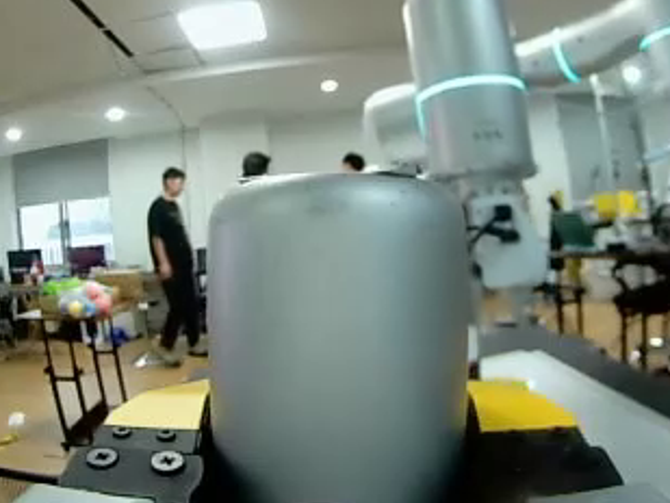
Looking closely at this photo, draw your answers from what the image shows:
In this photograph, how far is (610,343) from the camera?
2.526m

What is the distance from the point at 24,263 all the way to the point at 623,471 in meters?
5.926

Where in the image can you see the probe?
(339, 369)

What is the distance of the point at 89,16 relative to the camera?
8.209 ft

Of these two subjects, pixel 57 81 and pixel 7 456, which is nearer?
pixel 7 456

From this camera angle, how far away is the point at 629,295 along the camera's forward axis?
6.782 feet

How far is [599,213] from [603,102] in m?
1.246

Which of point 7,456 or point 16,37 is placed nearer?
point 7,456

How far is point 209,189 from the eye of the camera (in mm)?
4848

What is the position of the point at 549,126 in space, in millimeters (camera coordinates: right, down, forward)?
(2433, -1356, 4655)

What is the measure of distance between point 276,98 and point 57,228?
3.024m

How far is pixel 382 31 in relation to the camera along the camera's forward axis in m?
3.525

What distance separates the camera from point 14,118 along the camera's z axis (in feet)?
12.372

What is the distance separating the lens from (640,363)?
196.1 cm

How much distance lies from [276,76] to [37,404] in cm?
352.4

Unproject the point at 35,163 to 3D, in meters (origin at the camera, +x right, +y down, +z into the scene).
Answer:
(-3.699, -0.951, 4.726)

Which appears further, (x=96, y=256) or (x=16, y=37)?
(x=96, y=256)

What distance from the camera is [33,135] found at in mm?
4349
